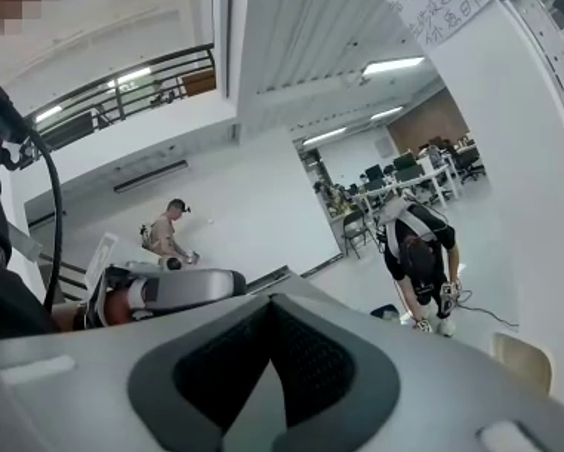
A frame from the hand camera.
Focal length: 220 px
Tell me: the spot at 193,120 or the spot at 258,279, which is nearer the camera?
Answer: spot at 193,120
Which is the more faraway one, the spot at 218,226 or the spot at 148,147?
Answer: spot at 218,226
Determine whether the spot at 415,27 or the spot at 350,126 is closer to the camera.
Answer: spot at 415,27
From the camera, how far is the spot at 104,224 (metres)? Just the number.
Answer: 3.16
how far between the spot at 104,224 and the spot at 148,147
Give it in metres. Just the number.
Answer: 1.78
